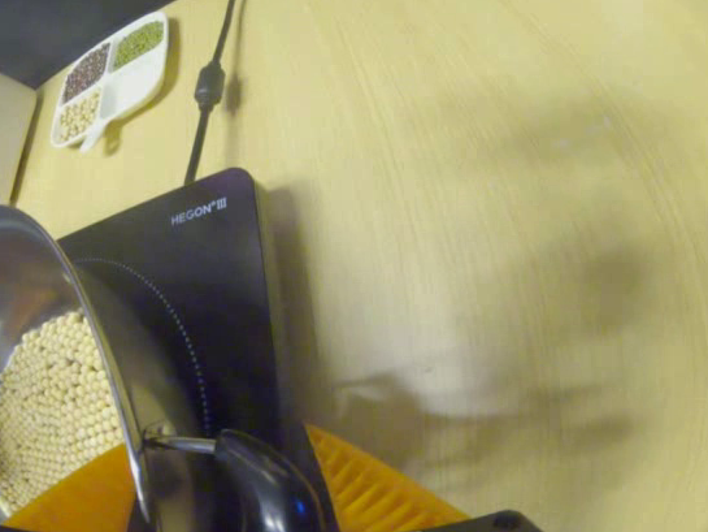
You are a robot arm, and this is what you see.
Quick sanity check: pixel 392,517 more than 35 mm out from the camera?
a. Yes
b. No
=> a.
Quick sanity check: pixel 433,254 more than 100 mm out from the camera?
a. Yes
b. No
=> a.
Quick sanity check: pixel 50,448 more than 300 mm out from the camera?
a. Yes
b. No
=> b.
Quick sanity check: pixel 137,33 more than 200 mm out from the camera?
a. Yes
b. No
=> a.
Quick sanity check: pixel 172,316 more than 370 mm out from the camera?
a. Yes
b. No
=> b.
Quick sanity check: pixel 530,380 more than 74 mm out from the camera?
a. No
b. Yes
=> b.
